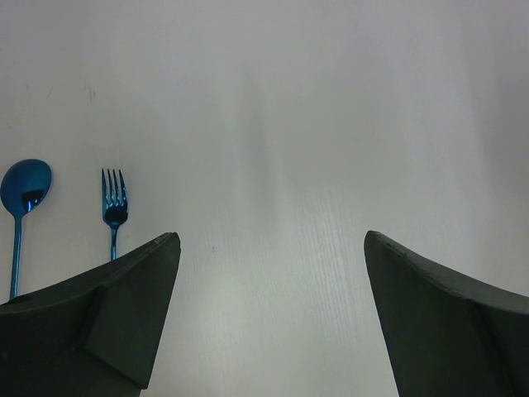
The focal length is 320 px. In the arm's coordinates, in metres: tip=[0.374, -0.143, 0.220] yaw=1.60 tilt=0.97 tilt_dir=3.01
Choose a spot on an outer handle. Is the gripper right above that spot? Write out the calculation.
Outer handle: at (17, 233)
Spot straight below the gripper: (229, 232)
Error right in the image: about -0.200 m
Error up in the image: about 0.000 m
Image right, in the arm's axes = (cos(yaw), sin(yaw)) = (cos(1.60), sin(1.60)) = (-0.029, 1.000)
Image up, in the arm's axes = (-sin(yaw), cos(yaw)) = (-1.000, -0.029)
Move = error right * image right + error up * image up = -0.200 * (-0.029, 1.000) + 0.000 * (-1.000, -0.029) = (0.006, -0.200) m
Target = tip + move = (0.374, -0.143) + (0.006, -0.200) = (0.380, -0.343) m
Distance to move = sqrt(0.006^2 + (-0.200)^2) = 0.200 m
Lined up (within 0.02 m)? 0.200 >= 0.02, so no
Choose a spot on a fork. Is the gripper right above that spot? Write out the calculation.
Fork: at (114, 200)
Spot straight below the gripper: (229, 232)
Error right in the image: about -0.115 m
Error up in the image: about 0.032 m
Image right, in the arm's axes = (cos(yaw), sin(yaw)) = (cos(1.60), sin(1.60)) = (-0.029, 1.000)
Image up, in the arm's axes = (-sin(yaw), cos(yaw)) = (-1.000, -0.029)
Move = error right * image right + error up * image up = -0.115 * (-0.029, 1.000) + 0.032 * (-1.000, -0.029) = (-0.029, -0.116) m
Target = tip + move = (0.374, -0.143) + (-0.029, -0.116) = (0.345, -0.259) m
Distance to move = sqrt((-0.029)^2 + (-0.116)^2) = 0.120 m
Lined up (within 0.02 m)? 0.120 >= 0.02, so no
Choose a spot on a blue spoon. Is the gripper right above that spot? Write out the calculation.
Blue spoon: at (26, 182)
Spot straight below the gripper: (229, 232)
Error right in the image: about -0.194 m
Error up in the image: about 0.049 m
Image right, in the arm's axes = (cos(yaw), sin(yaw)) = (cos(1.60), sin(1.60)) = (-0.029, 1.000)
Image up, in the arm's axes = (-sin(yaw), cos(yaw)) = (-1.000, -0.029)
Move = error right * image right + error up * image up = -0.194 * (-0.029, 1.000) + 0.049 * (-1.000, -0.029) = (-0.043, -0.195) m
Target = tip + move = (0.374, -0.143) + (-0.043, -0.195) = (0.331, -0.338) m
Distance to move = sqrt((-0.043)^2 + (-0.195)^2) = 0.200 m
Lined up (within 0.02 m)? 0.200 >= 0.02, so no
